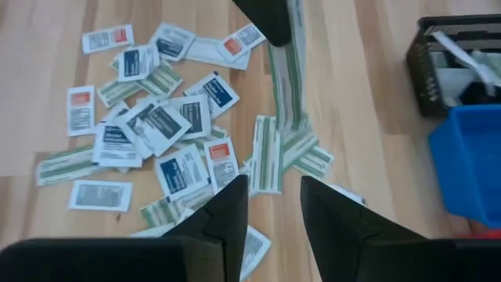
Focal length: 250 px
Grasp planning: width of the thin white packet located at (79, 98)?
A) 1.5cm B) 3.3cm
B) 3.3cm
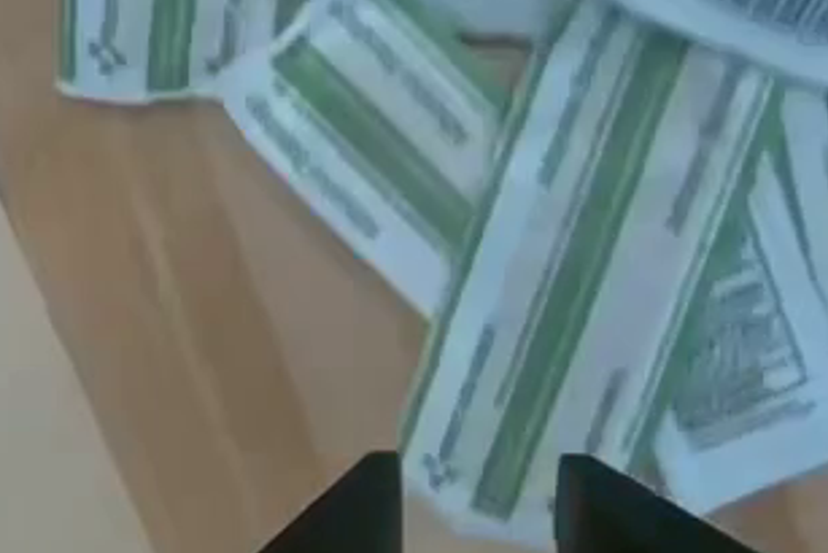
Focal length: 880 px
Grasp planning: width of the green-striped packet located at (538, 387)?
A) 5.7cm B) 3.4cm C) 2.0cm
B) 3.4cm
